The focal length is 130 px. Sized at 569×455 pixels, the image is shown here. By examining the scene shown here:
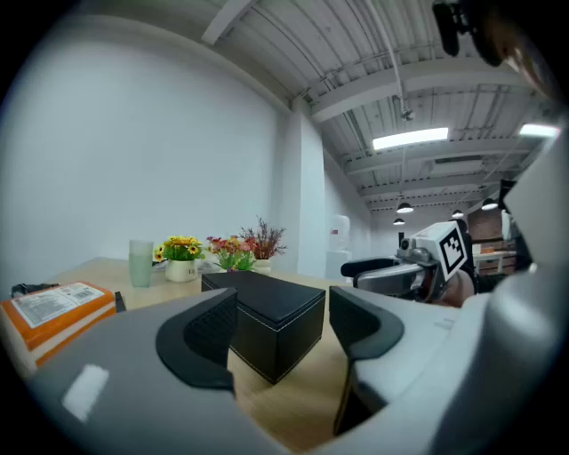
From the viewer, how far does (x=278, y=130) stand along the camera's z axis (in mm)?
1381

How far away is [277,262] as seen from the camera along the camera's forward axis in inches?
50.14

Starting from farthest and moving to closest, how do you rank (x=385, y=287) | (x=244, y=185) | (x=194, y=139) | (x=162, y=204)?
1. (x=244, y=185)
2. (x=194, y=139)
3. (x=162, y=204)
4. (x=385, y=287)

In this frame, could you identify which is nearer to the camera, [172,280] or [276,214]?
[172,280]

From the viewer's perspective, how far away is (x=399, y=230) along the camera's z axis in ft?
12.807

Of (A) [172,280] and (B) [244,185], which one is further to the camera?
(B) [244,185]

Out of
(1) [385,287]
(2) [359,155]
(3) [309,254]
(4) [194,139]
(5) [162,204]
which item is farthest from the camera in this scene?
(2) [359,155]

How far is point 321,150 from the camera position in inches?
63.55

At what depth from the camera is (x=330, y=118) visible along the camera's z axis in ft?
6.033

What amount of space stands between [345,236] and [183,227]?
1690 mm

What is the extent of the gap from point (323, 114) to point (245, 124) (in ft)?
3.629

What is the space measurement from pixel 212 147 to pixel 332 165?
92.02 inches

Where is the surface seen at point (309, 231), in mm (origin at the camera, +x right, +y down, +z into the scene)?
(246, 53, 1290)

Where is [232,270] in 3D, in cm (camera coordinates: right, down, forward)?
(-15.5, 13.3, 37.5)

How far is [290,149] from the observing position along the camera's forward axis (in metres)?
1.380

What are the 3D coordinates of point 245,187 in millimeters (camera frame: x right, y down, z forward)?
(-326, -330, 1083)

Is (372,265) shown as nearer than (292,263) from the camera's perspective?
Yes

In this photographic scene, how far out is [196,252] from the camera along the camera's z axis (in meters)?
0.449

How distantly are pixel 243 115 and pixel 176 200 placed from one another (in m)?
0.984

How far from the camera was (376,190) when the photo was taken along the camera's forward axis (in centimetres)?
379.0

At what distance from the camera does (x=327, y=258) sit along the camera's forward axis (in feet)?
5.427

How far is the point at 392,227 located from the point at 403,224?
1.314 ft

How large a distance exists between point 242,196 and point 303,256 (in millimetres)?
751
